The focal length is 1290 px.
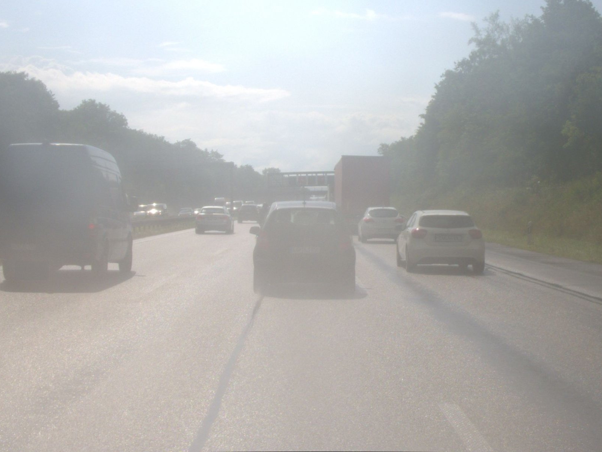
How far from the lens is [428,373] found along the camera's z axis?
456 inches

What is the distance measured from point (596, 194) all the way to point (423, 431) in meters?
54.9

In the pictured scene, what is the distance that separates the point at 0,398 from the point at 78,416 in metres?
0.93

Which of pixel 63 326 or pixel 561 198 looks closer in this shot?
pixel 63 326

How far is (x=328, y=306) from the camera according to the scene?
62.2ft

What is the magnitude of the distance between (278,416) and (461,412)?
4.42 feet

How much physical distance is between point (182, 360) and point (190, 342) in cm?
178

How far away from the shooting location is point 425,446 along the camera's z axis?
26.4 feet

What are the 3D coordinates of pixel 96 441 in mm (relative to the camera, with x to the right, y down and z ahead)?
(-1299, 1358, 8205)

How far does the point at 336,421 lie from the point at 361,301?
1080cm

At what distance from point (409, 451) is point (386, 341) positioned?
6.50m

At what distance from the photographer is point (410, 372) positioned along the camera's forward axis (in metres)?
11.6

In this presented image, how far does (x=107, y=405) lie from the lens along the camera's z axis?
31.4 ft

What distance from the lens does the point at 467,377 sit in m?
11.4

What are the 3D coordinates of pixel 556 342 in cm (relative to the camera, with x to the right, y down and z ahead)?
(280, 127, 1412)

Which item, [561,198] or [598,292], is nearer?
[598,292]

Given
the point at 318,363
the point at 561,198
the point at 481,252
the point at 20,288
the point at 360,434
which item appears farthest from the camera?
the point at 561,198

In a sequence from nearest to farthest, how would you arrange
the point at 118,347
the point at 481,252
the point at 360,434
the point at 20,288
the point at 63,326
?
the point at 360,434 → the point at 118,347 → the point at 63,326 → the point at 20,288 → the point at 481,252

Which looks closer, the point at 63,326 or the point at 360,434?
the point at 360,434

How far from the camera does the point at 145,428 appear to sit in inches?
337

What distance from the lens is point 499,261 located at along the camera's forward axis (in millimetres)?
28604

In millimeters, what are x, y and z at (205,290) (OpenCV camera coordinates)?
(-1647, 1100, 22240)

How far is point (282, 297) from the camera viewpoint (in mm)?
20443
